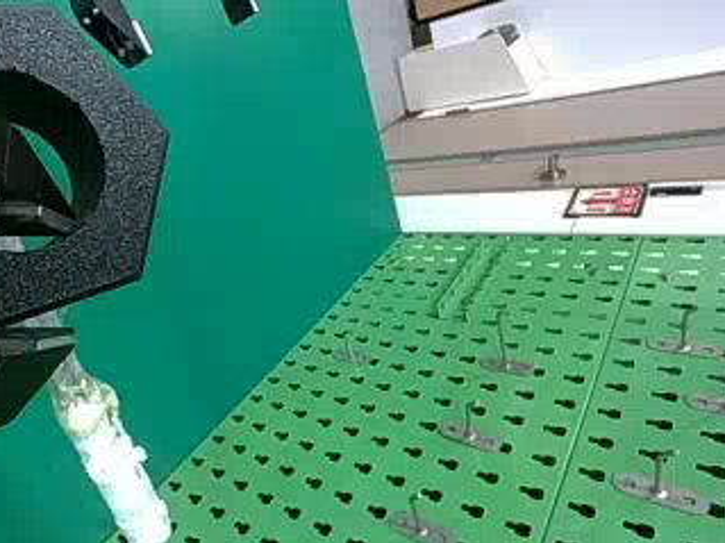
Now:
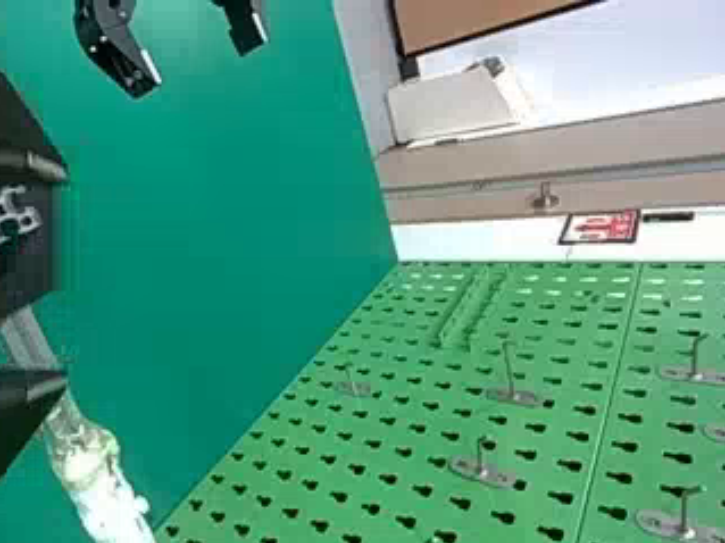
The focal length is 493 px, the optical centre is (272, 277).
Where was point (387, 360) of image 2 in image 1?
[385, 329]
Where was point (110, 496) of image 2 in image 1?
[110, 444]
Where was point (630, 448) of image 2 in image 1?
[614, 415]
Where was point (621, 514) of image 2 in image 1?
[600, 476]
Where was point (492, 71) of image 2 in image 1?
[506, 38]
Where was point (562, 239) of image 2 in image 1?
[567, 212]
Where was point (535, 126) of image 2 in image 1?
[548, 95]
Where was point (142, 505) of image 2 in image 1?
[140, 454]
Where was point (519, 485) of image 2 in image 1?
[505, 448]
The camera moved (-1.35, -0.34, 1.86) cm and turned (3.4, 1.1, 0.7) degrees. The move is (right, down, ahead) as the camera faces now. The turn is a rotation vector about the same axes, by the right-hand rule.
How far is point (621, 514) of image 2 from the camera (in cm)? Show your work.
Same point in image 1: (600, 476)
Lens distortion: small
With the camera's turn undone = (600, 476) rotated by (-3.4, -1.1, -0.7) degrees = (597, 504)
Shift in x = 597 - 621 = -24 px
Pixels from centre = 597 - 272 = 325 px
Depth = (focal length × move right - pixels from centre × move ahead) / shift = (493 × (-1.35) - 325 × 1.86) / (-24) = (-665.55 - 604.5) / (-24) = -1270.05 / (-24) = 52.9 cm
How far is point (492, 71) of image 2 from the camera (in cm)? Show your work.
Same point in image 1: (506, 38)
Lens distortion: small
With the camera's turn undone = (506, 38) rotated by (-3.4, -1.1, -0.7) degrees = (486, 72)
Shift in x = 486 - 492 = -6 px, too small to triangulate
Depth ≈ 249.3 cm
